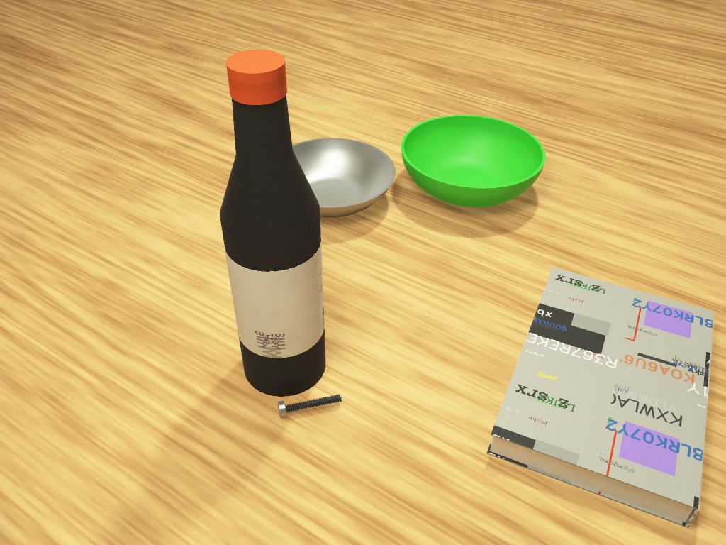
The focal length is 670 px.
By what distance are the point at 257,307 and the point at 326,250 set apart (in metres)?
0.187

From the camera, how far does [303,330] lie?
17.17 inches

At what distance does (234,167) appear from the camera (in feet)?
1.238

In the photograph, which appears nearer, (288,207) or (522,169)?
(288,207)

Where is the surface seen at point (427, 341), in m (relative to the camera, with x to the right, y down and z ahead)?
(0.050, 0.053, 0.513)

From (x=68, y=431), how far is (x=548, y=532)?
0.313m

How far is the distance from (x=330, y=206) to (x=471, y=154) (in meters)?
0.194

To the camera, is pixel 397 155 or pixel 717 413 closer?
pixel 717 413

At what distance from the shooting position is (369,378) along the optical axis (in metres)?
0.484

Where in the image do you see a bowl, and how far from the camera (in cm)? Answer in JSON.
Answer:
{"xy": [344, 174], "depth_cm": 68.0}

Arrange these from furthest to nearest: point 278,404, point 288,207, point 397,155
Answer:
point 397,155, point 278,404, point 288,207

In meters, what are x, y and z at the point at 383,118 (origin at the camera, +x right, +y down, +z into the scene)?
(0.024, -0.179, 0.784)

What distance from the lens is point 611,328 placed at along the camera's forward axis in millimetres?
496

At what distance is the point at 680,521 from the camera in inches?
15.78

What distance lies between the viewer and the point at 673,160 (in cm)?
72.0

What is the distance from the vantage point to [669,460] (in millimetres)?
410

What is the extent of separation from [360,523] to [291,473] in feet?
0.181

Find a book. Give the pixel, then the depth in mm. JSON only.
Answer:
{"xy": [612, 395], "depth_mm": 448}

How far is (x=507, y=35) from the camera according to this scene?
985mm
